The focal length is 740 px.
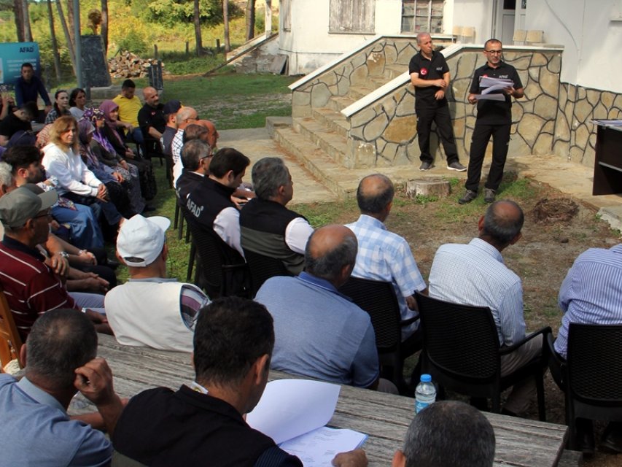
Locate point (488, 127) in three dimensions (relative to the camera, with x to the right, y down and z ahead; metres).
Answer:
(1.95, -1.17, 7.96)

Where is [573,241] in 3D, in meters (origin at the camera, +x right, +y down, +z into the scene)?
(2.48, 0.08, 6.79)

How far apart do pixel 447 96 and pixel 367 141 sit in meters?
1.19

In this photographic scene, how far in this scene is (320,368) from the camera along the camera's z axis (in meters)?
2.95

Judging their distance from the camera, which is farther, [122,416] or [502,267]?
[502,267]

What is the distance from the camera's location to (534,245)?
6.77m

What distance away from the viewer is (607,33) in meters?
8.49

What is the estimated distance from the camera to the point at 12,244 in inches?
158

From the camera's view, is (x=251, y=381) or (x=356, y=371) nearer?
(x=251, y=381)

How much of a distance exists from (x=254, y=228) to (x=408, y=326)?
3.78 ft

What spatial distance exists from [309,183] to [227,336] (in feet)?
24.8

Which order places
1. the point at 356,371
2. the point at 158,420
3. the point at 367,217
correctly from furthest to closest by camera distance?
the point at 367,217, the point at 356,371, the point at 158,420

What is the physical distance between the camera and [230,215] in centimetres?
502

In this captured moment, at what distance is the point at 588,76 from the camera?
8.94 m

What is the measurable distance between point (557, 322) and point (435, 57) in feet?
16.0

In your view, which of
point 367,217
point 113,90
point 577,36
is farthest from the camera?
point 113,90

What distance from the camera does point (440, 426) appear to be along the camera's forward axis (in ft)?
5.36

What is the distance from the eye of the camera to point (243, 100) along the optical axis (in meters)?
18.3

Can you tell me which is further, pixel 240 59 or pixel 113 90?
pixel 240 59

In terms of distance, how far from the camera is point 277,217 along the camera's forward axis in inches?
176

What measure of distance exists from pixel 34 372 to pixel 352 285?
5.80 ft

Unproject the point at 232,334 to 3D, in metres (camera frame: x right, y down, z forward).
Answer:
(-0.22, 0.29, 2.11)

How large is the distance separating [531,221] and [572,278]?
4.09 meters
